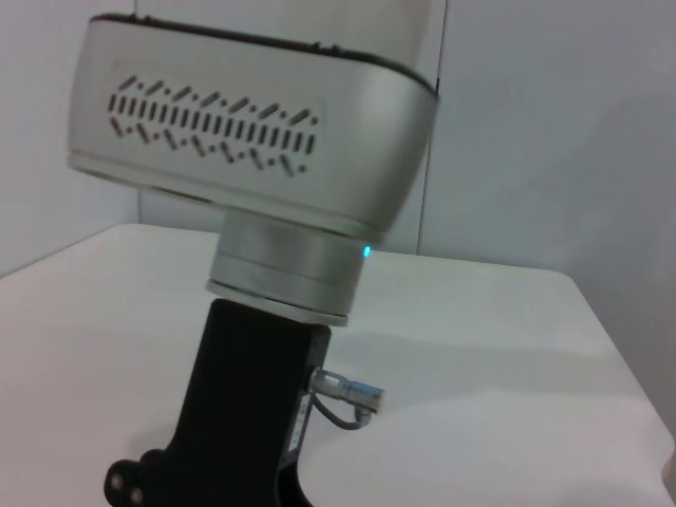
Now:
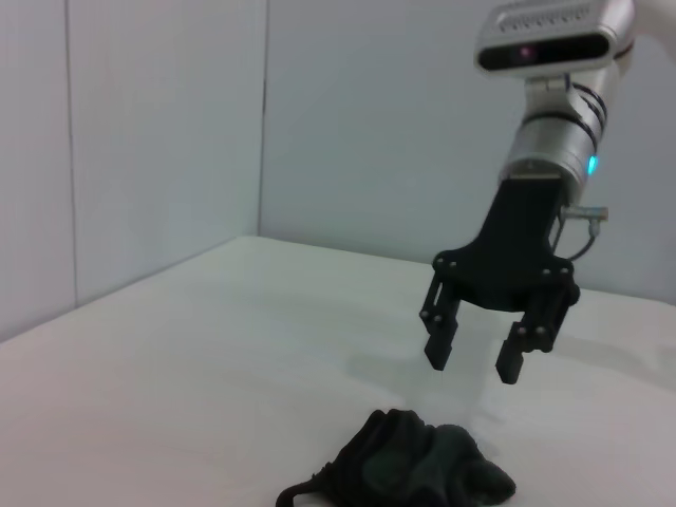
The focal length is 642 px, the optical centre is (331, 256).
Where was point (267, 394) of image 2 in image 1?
[148, 399]
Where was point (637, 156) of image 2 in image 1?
[526, 128]
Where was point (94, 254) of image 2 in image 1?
out of view
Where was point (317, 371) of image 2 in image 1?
hidden
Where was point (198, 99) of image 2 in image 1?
[61, 72]
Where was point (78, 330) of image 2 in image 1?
out of view
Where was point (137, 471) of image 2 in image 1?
out of view
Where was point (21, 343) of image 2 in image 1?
out of view
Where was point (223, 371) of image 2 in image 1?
[97, 376]
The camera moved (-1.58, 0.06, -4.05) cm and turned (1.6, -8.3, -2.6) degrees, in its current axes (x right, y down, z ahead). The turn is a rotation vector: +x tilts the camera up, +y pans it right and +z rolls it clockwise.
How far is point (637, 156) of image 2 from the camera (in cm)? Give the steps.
Match in image 1: (526, 128)
Lens distortion: small
With the camera's turn undone = (526, 128) rotated by (-1.6, 8.3, 2.6) degrees = (637, 151)
Disparity in y = 151 - 156 = -5 px, too small to triangulate
Depth by eye ≈ 80.3 cm
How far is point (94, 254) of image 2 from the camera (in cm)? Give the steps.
Match in image 1: out of view, so can't triangulate
Depth by eye ≈ 64.4 cm
